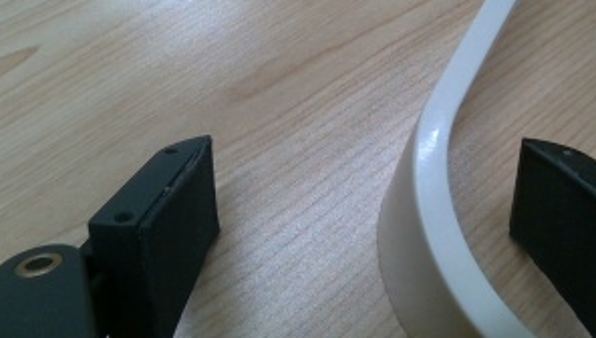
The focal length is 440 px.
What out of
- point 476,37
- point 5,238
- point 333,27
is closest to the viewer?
point 476,37

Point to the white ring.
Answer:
(433, 202)

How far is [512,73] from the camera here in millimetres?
121

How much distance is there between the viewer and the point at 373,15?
0.439 feet

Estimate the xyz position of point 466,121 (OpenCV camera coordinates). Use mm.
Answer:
(46, -13, 115)

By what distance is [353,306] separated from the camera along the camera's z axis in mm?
97

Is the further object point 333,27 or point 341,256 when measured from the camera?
point 333,27

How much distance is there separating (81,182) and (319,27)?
0.261 feet

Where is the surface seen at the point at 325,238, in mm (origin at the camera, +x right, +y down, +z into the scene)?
(7, 16, 104)

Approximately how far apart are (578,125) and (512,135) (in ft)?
0.06

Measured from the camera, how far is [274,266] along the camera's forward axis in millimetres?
102

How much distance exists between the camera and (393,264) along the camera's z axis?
0.290 ft

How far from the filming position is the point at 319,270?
0.10 metres

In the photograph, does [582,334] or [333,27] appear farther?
[333,27]

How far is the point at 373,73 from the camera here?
0.12m

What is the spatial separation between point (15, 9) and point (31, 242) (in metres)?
0.08

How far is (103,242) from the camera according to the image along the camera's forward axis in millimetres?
65

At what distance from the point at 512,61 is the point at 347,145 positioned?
57 mm
